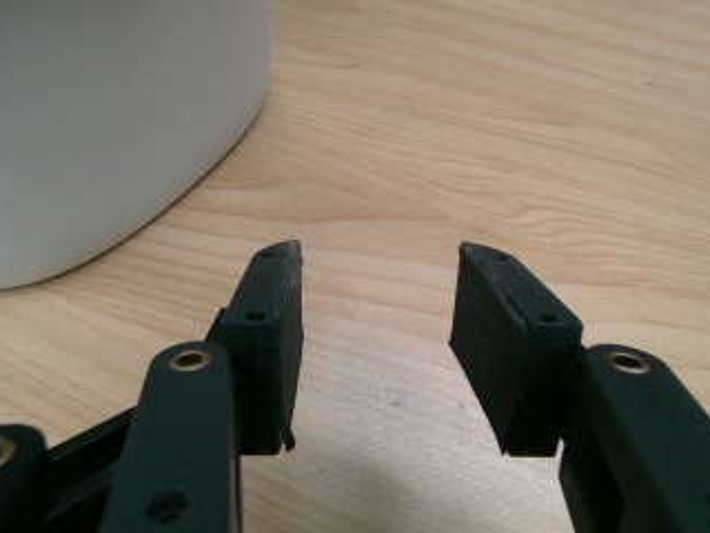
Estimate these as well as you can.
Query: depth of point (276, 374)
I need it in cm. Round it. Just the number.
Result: 7
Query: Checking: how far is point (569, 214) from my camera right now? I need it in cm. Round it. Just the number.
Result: 21
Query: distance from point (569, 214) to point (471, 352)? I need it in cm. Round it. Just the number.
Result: 14
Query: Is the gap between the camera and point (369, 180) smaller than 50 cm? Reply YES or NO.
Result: YES.
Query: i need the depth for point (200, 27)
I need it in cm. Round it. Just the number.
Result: 16
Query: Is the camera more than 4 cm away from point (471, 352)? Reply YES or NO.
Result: YES.
